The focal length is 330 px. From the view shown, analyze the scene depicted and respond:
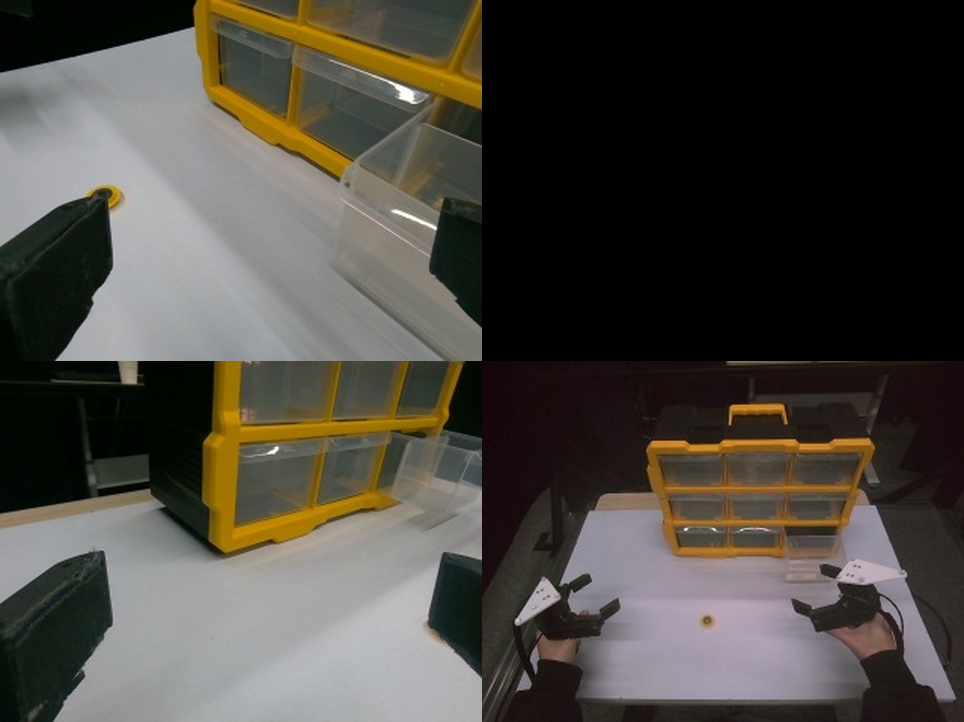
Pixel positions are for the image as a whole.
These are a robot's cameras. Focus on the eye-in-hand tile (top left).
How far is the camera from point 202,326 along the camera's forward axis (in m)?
0.202

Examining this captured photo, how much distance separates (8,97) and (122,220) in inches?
12.18

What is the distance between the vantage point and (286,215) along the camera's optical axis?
27.0cm

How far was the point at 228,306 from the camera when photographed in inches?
8.33

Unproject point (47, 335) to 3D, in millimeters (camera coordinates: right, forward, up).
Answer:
(-38, 63, -30)

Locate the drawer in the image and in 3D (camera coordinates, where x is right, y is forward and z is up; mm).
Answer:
(438, 188), at (124, 205, -5)

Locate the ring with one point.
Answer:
(118, 196)

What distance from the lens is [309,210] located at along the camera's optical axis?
27.5cm

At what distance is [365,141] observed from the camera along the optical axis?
0.884ft

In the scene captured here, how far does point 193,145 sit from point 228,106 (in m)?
0.069

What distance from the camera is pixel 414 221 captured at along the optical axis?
0.138 meters

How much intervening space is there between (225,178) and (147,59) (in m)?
0.323

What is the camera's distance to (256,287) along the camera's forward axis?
22.1 centimetres

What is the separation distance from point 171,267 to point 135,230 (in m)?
0.047

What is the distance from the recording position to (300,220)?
267mm

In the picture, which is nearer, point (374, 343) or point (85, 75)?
point (374, 343)

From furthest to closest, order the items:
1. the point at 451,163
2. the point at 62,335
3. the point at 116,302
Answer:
the point at 116,302 > the point at 451,163 > the point at 62,335

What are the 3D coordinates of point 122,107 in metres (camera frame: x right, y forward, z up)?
(-0.148, 0.408, 0.092)

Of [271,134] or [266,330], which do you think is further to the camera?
[271,134]
